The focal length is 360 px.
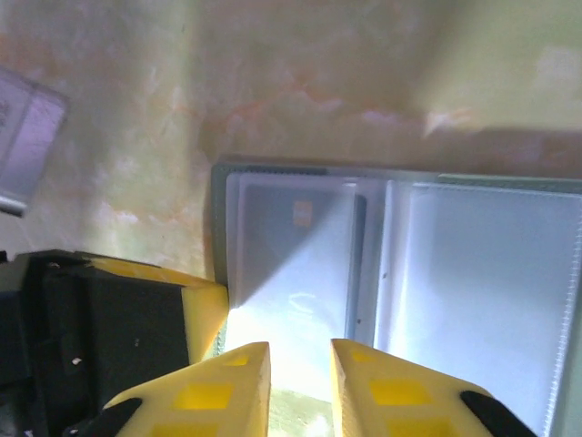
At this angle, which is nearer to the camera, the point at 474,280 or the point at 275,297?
the point at 474,280

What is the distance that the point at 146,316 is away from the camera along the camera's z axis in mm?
131

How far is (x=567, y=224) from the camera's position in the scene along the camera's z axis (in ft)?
0.360

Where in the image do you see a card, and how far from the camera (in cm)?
(300, 246), 15.0 cm

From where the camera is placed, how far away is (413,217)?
0.425 ft

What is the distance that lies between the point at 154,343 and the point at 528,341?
0.437 feet

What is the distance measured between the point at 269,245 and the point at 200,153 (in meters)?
0.063

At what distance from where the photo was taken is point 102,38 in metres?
0.201

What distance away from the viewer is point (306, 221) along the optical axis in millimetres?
147

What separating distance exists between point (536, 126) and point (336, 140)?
0.233 ft

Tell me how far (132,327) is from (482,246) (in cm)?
12.7

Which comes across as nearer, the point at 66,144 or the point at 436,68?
the point at 436,68

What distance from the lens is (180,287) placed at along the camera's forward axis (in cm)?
13.9

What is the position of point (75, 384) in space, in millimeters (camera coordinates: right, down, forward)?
(-76, 58, 122)

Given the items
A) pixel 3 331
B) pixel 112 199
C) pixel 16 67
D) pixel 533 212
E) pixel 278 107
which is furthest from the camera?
pixel 16 67

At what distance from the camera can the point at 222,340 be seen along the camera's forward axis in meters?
0.179

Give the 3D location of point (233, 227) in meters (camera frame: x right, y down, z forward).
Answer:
(-0.029, 0.004, 0.169)

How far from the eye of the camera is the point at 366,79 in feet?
0.459
